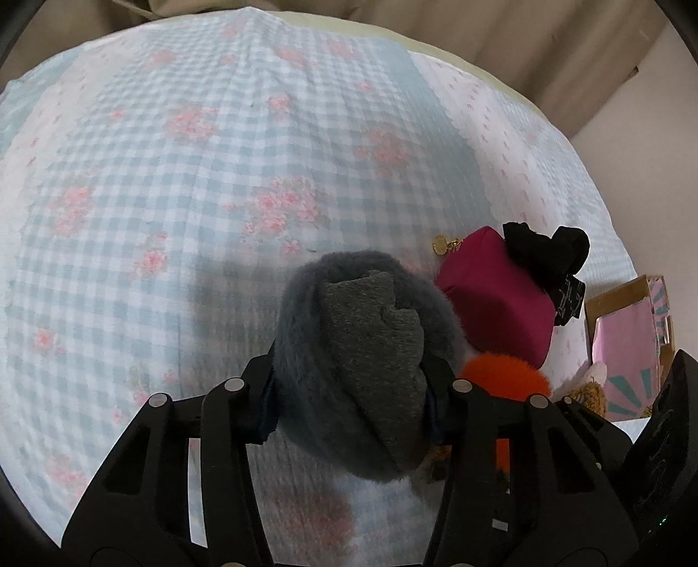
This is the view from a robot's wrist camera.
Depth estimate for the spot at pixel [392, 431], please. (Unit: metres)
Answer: It's 0.070 m away.
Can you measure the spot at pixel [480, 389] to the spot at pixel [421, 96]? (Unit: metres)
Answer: I'd say 0.283 m.
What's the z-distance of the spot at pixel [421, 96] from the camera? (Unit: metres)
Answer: It's roughly 0.238 m from the lens.
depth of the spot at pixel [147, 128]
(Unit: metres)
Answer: Somewhere near 0.135 m.
